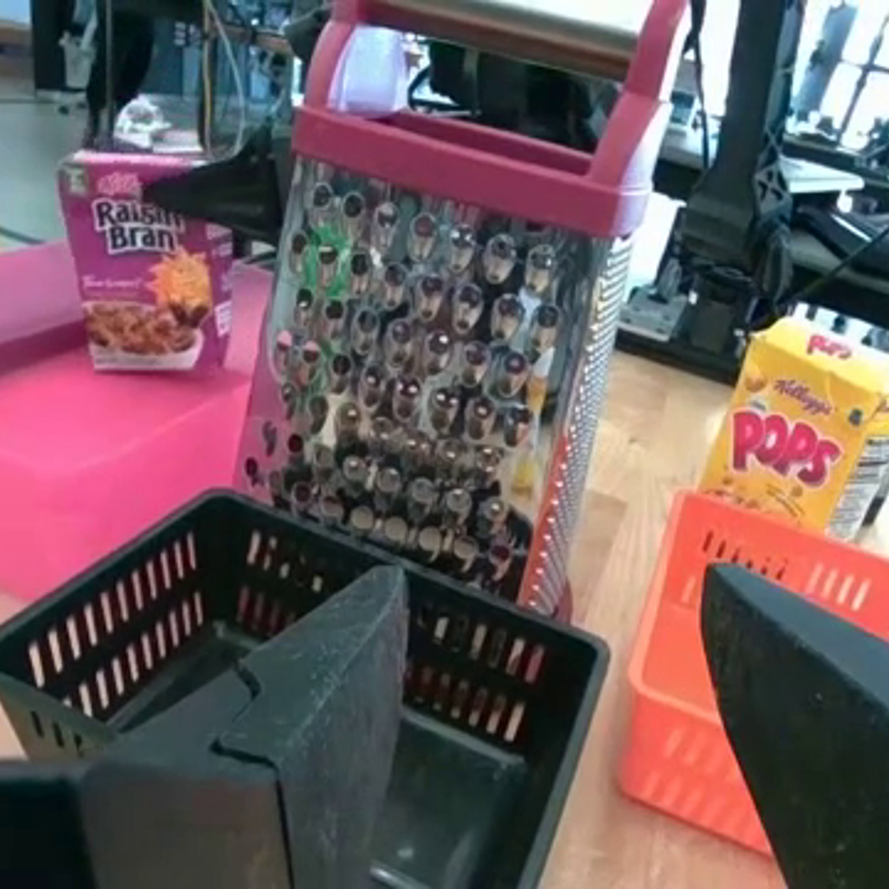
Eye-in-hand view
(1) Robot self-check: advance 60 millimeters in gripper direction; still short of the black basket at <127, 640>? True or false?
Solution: True
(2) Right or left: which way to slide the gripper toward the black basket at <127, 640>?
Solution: Left
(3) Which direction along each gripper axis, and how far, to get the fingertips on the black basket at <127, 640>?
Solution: Left by 124 millimeters, down by 91 millimeters, forward by 126 millimeters
